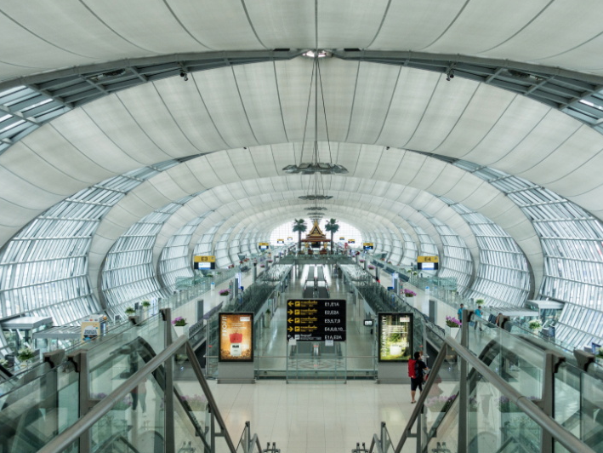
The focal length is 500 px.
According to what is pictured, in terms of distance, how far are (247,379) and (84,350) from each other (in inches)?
566

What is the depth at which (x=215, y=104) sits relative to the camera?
978 inches

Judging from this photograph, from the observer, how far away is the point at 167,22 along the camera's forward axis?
1327cm

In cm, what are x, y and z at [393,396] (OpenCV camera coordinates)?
(271, 501, 1463)

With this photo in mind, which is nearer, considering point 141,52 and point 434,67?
point 141,52

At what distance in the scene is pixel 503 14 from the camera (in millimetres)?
12133

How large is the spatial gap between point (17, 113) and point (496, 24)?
19.3m

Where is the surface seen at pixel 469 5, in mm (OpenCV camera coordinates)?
(4074, -5362, 12133)

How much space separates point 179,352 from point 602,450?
10.2 ft

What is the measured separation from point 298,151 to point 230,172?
6381mm

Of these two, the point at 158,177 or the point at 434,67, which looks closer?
the point at 434,67

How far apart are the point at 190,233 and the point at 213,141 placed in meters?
46.1

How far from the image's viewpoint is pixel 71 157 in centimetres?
2648

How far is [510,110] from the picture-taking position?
79.5 ft

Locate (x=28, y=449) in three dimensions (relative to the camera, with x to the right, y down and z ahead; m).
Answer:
(-1.25, 1.02, 2.31)

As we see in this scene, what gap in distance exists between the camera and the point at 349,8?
13272 mm

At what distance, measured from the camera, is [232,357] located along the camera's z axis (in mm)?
16348

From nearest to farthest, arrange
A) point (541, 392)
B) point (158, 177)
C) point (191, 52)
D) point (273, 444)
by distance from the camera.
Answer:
point (541, 392) < point (273, 444) < point (191, 52) < point (158, 177)

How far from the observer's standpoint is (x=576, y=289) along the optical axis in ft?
125

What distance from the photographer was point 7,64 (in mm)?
13930

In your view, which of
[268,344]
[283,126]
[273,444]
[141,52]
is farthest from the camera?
[283,126]

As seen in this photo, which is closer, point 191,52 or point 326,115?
point 191,52

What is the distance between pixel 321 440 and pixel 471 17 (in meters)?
11.0
